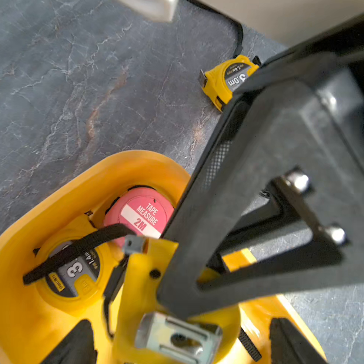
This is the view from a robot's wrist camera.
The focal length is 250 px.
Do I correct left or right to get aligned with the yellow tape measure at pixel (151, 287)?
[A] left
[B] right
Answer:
A
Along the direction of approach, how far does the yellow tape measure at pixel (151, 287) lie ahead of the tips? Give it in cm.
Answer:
0.8 cm
